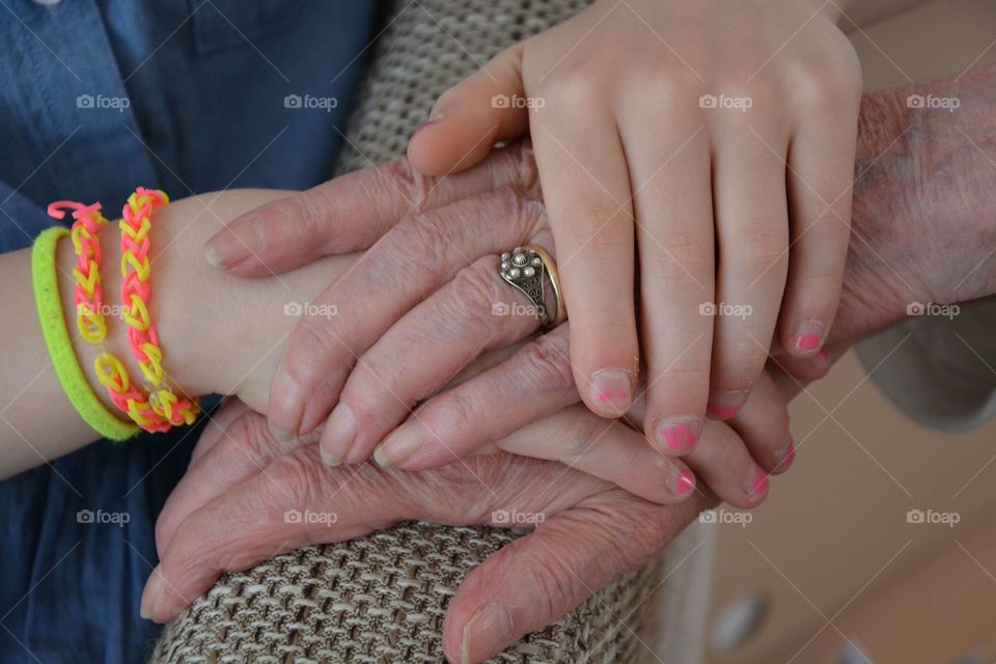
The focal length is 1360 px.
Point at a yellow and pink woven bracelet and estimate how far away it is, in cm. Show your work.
Location: (133, 315)
Opposite edges: (98, 203), (133, 432)
Size in pixels = √((133 - 98)² + (432 - 203)²) = 232 px
Real size ≈ 5.1 cm
Distance = focal length · real size / size in pixels = 1360 · 5.1 / 232 = 29.9 cm
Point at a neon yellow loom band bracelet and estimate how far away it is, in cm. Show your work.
Location: (64, 342)
Opposite edges: (35, 241), (104, 436)
Size in pixels = √((104 - 35)² + (436 - 241)²) = 207 px
Real size ≈ 4.5 cm
Distance = focal length · real size / size in pixels = 1360 · 4.5 / 207 = 29.6 cm
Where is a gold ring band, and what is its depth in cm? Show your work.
Location: (553, 282)
Opposite edges: (538, 245), (562, 322)
Size in pixels = √((562 - 538)² + (322 - 245)²) = 81 px
Real size ≈ 1.7 cm
Distance = focal length · real size / size in pixels = 1360 · 1.7 / 81 = 28.5 cm
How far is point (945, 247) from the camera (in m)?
0.312
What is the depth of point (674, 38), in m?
0.303
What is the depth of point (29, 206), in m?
0.329
